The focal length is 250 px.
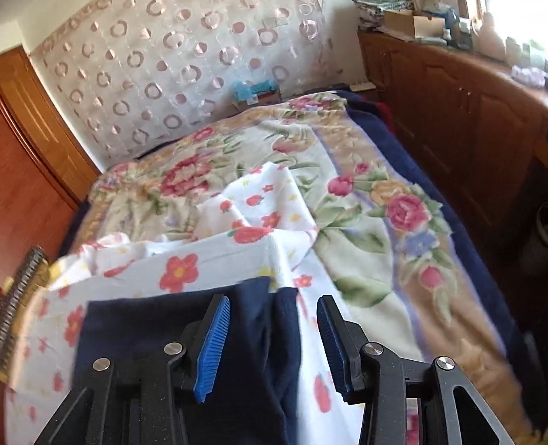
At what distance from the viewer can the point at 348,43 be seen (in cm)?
140.5

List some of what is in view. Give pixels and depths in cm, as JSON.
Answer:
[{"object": "floral blanket", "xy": [356, 206], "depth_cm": 57.9}]

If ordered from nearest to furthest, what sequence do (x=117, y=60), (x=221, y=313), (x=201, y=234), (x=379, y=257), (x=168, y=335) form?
(x=221, y=313) < (x=168, y=335) < (x=379, y=257) < (x=201, y=234) < (x=117, y=60)

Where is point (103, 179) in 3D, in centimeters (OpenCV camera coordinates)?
(-94.3, -25.8, 114.3)

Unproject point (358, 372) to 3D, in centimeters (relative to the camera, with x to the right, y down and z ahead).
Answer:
(2.6, 4.5, 6.3)

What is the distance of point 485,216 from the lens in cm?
80.9

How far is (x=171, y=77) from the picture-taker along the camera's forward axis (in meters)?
1.465

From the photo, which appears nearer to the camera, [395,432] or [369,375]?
[395,432]

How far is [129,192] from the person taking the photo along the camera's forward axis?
1002 mm

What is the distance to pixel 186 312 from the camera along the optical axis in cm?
18.1

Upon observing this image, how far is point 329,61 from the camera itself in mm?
1489

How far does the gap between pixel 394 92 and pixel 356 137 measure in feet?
3.002

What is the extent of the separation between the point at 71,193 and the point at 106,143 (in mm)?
922

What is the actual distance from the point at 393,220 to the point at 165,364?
0.548 meters

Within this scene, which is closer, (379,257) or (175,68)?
(379,257)

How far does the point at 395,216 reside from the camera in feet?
1.726

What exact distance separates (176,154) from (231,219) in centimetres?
72.9

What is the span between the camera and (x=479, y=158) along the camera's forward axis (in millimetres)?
760
